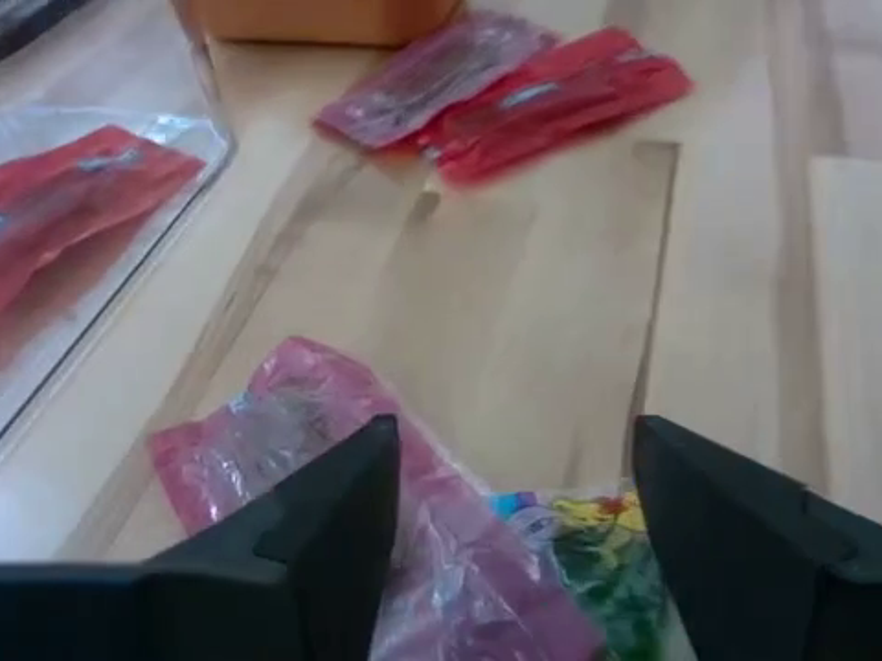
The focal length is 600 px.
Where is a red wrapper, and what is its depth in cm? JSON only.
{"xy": [596, 81], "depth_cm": 23.7}
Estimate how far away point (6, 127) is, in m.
0.275
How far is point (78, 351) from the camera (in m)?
0.184
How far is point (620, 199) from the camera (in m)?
0.203
